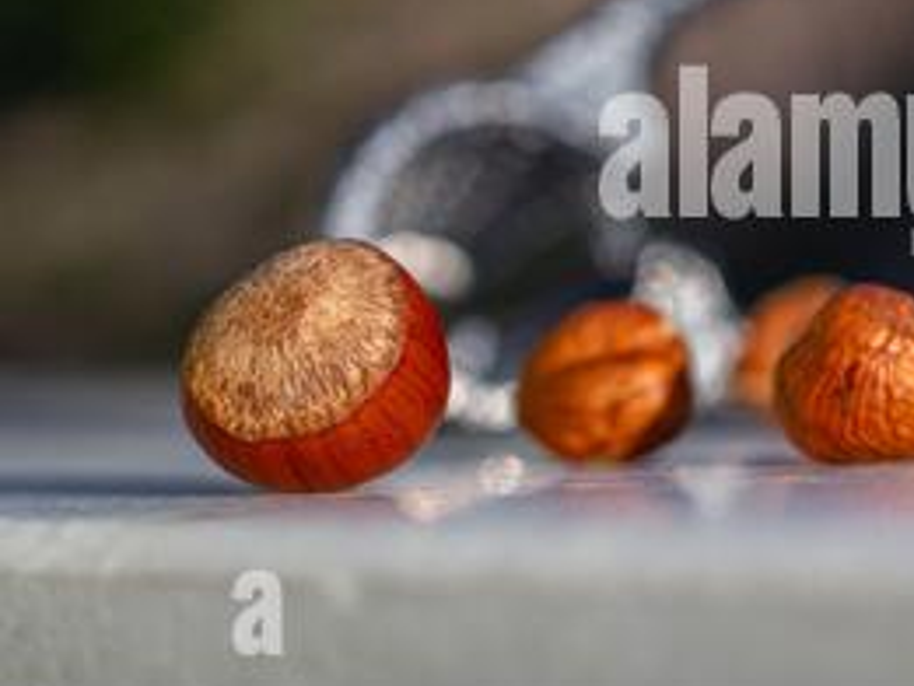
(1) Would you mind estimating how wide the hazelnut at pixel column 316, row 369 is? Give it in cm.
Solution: 2cm
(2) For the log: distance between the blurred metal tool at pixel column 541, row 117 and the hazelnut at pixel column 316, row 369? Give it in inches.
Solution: 3in
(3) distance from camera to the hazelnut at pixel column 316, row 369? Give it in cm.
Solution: 27cm
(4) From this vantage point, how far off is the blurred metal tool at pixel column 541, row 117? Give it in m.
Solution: 0.35m
